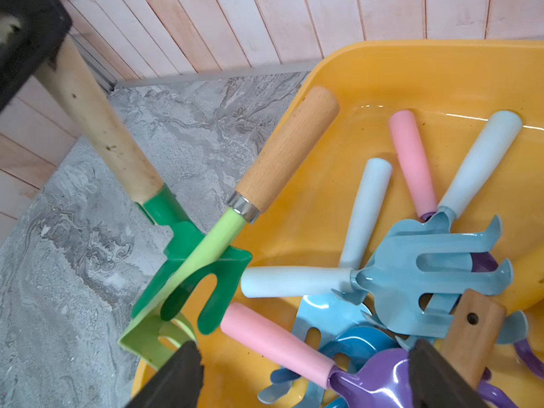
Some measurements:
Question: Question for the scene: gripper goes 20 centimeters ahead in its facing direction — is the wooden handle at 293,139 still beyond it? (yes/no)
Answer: no

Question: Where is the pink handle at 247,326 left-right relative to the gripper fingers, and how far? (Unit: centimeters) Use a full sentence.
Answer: Lining my fingers up with the pink handle at 247,326 takes a sideways move of 5 centimeters left.

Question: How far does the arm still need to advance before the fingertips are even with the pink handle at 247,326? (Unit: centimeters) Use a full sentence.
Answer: Along the gripper's pointing direction, the pink handle at 247,326 lies ahead of the fingertips by 10 centimeters.

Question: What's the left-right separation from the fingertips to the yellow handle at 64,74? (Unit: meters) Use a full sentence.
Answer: The left/right displacement of the yellow handle at 64,74 relative to the tool tip is 0.09 meters left.

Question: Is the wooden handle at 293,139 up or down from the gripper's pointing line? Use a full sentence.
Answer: In the gripper's own frame, pointing straight at the wooden handle at 293,139 requires the gripper to move up.

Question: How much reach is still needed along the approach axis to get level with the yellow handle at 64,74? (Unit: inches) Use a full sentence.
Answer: The approach-axis offset between the TCP and the yellow handle at 64,74 is 2 inches.

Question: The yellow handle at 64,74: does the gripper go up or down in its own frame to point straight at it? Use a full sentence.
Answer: In the gripper frame, pointing straight at the yellow handle at 64,74 requires the gripper to move up.

